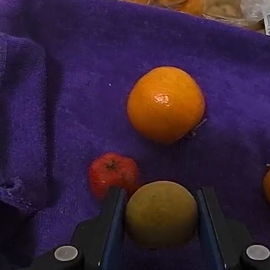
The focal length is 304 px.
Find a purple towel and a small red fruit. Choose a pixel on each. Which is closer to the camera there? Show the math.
Purple towel: pixel (76, 82), depth ≈ 18.8 cm
Small red fruit: pixel (111, 173), depth ≈ 13.4 cm
Comparison: 13.4 < 18.8
Closer: small red fruit
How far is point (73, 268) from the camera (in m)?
0.072
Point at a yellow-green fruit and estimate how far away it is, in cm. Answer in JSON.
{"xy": [161, 213], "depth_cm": 10.2}
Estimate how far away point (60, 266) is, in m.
0.070
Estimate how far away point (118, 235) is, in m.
0.096
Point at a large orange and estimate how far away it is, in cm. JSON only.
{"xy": [165, 111], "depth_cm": 15.4}
